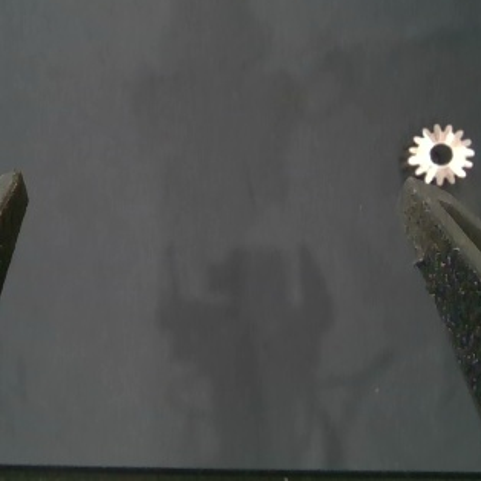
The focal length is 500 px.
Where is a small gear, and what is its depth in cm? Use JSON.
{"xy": [441, 152], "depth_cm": 34.8}
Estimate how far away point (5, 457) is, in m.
0.407
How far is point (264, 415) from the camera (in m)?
0.376
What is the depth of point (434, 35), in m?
0.371
